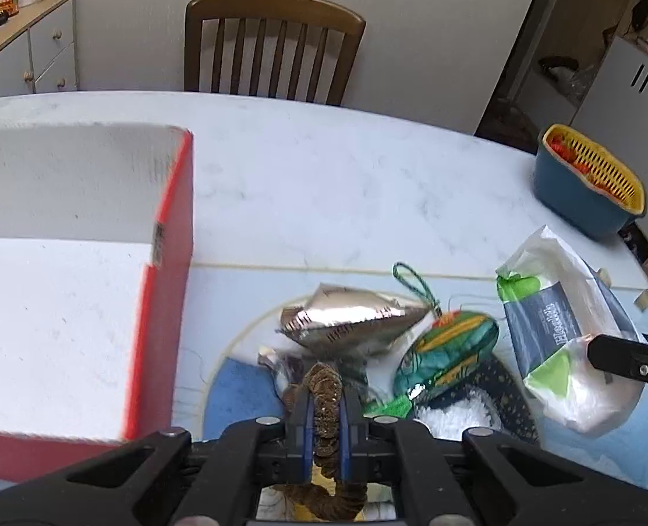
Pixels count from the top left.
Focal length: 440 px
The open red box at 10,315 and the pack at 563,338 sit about 0.370 meters from each other.
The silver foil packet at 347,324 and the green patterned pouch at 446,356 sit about 0.068 meters from each other.
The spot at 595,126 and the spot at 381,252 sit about 2.419 meters from each other.
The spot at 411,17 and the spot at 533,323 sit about 1.139 meters from each other.
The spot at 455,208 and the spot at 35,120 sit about 0.521 meters from each other.
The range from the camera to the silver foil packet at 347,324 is 0.256 meters.
